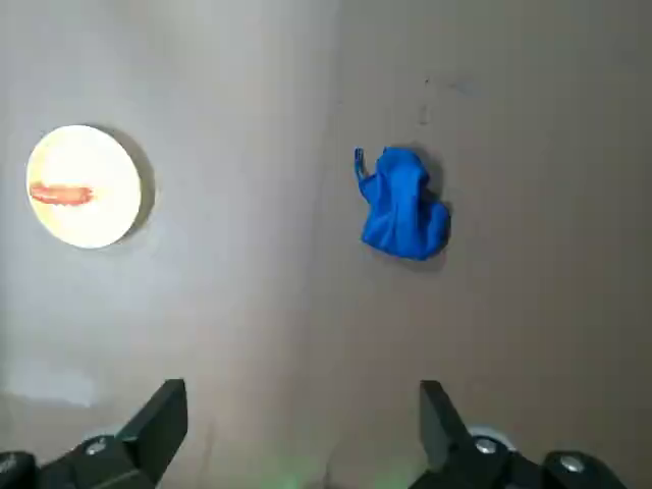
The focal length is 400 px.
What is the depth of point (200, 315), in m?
0.634
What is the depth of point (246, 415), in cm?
65.7
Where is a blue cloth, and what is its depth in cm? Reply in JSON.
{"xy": [409, 223], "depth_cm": 54.1}
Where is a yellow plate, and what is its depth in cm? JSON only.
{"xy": [83, 175], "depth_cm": 60.5}
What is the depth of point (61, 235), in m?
0.623
